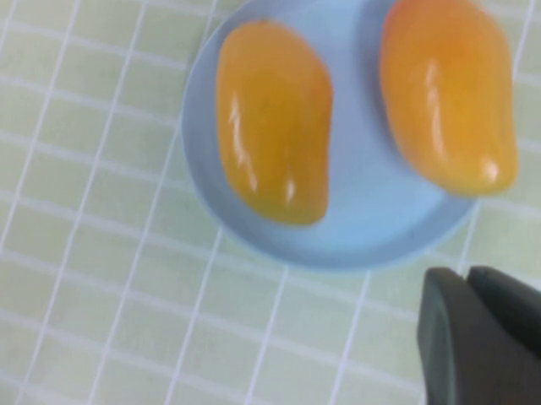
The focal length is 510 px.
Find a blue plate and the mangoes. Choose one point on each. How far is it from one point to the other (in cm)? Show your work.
Blue plate: pixel (364, 211), depth ≈ 31.7 cm
Mangoes: pixel (273, 118), depth ≈ 26.6 cm
Offset in the image plane ≈ 7.4 cm
Depth offset = 31.7 − 26.6 = 5.1 cm
Straight-line distance = √(offset in the image plane² + depth offset²) = √(7.4² + 5.1²) = 9.0 cm
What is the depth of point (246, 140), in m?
0.268
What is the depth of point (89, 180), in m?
0.349
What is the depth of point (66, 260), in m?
0.346
